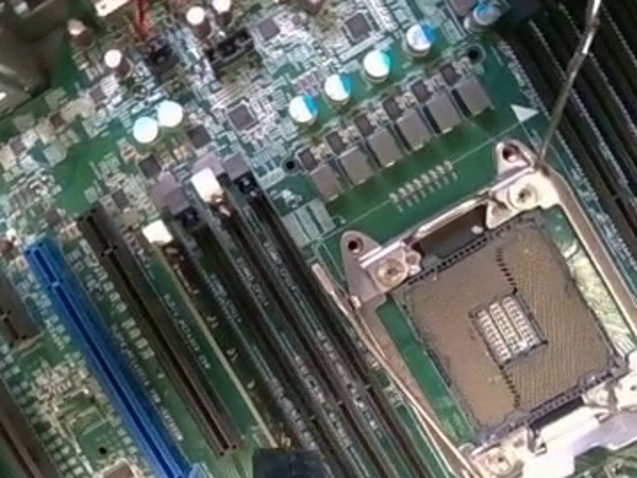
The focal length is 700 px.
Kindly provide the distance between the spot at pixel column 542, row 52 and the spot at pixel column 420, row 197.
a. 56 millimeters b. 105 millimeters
a
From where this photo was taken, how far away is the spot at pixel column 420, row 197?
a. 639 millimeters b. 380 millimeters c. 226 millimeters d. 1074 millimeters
c
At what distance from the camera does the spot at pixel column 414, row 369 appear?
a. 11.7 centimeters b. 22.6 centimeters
b
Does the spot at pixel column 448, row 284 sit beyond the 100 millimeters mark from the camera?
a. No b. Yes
b
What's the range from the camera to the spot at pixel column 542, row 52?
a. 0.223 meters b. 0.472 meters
a
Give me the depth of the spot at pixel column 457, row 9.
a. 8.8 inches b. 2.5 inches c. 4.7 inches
a
